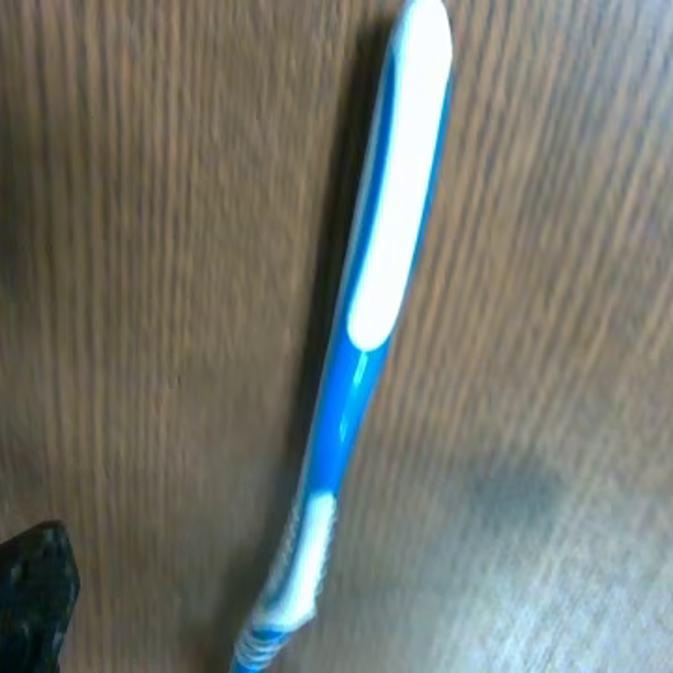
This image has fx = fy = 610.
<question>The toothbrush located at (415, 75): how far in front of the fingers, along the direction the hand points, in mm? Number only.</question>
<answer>15</answer>
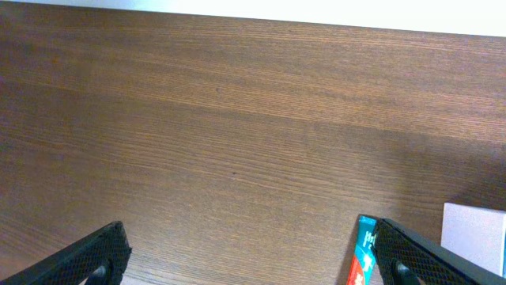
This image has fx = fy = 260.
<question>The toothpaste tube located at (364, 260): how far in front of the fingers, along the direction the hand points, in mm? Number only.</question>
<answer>154</answer>
